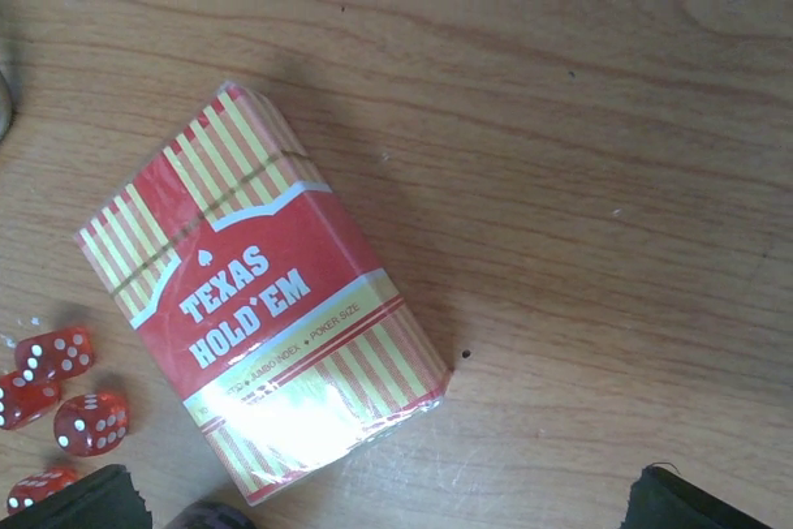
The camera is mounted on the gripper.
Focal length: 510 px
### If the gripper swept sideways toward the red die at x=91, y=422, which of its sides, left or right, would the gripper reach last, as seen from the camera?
Left

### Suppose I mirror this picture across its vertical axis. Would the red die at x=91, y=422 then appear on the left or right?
Right

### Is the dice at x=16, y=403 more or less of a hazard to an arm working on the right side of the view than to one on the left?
Less

